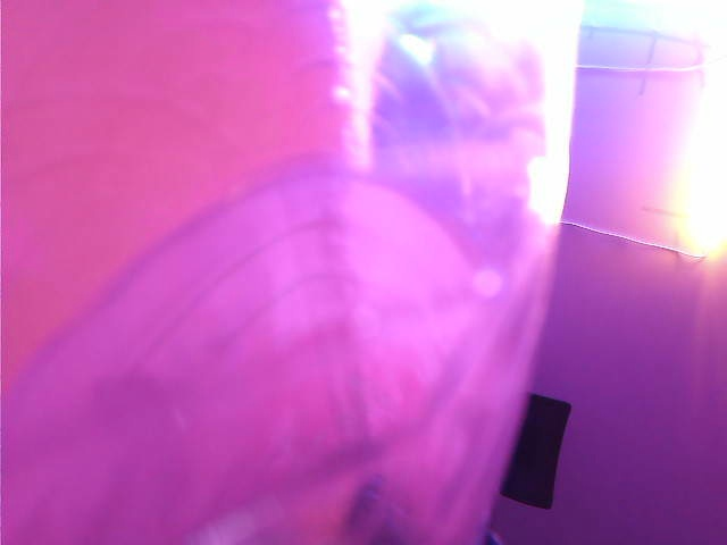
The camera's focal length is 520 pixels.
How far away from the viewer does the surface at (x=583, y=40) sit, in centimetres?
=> 145.6 centimetres
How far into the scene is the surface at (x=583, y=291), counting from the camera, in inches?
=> 61.8 inches
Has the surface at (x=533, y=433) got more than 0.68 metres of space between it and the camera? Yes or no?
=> Yes
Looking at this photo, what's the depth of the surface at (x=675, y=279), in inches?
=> 58.7 inches
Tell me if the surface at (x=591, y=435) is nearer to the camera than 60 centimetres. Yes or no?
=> No
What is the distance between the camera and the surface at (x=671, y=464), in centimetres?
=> 146.7 centimetres
